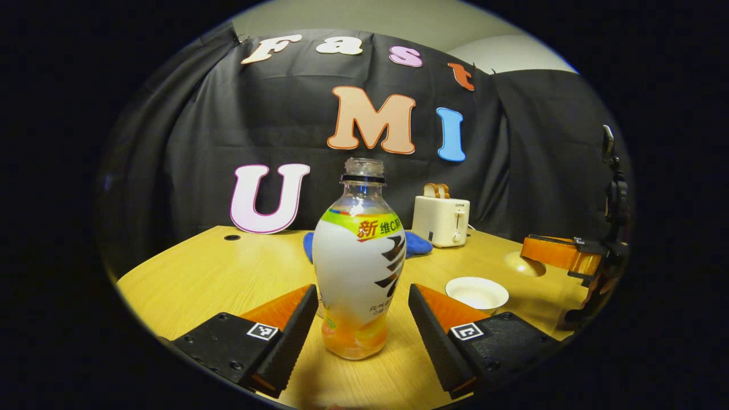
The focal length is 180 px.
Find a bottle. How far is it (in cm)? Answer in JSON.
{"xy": [357, 246], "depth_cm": 9.7}
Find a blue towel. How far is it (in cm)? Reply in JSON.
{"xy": [418, 246], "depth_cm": 43.2}
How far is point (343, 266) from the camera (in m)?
0.098
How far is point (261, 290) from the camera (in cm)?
22.0
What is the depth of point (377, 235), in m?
0.100
